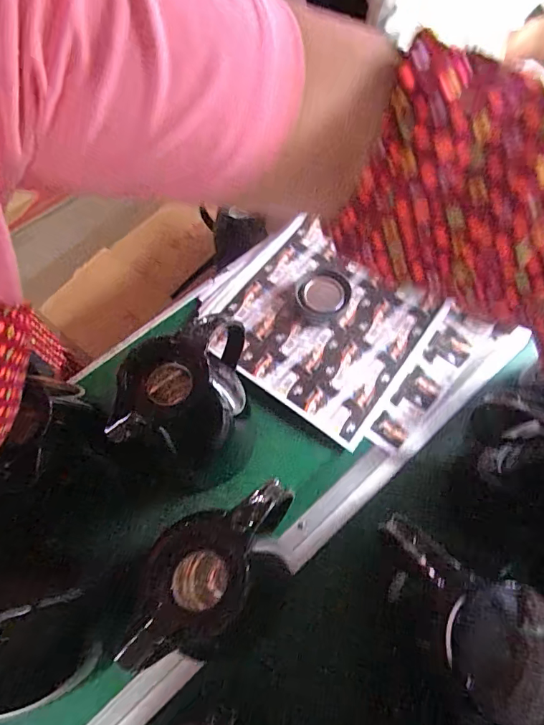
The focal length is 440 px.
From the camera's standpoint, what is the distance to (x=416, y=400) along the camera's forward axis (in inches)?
21.25

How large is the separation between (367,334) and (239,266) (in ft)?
0.646

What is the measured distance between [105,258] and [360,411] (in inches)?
28.29

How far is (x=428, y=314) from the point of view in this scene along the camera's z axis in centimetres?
55.3

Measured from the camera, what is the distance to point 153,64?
0.538ft

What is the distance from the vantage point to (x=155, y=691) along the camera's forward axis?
0.427 metres

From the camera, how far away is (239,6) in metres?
0.176

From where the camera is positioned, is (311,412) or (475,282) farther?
(311,412)

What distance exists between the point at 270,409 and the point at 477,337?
11.33 inches

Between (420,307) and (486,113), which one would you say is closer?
(486,113)

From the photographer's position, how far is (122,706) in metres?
0.425

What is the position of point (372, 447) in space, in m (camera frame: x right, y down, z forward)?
(0.126, 0.103, 0.520)

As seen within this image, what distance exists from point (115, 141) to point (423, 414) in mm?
454

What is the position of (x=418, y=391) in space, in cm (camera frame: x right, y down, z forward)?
(19.1, 3.8, 54.5)

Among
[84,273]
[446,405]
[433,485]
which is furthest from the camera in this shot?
[84,273]

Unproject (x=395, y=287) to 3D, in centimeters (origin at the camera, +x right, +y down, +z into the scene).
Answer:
(16.7, -9.6, 56.6)

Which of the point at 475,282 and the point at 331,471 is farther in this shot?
the point at 331,471

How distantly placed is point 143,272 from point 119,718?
803mm

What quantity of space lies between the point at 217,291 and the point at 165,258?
0.460 meters

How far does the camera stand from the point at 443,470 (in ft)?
1.559

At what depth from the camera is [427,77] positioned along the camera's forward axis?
7.49 inches

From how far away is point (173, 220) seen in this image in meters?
0.990

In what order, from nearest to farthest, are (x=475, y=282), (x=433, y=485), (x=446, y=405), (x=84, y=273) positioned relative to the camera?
(x=475, y=282) → (x=433, y=485) → (x=446, y=405) → (x=84, y=273)
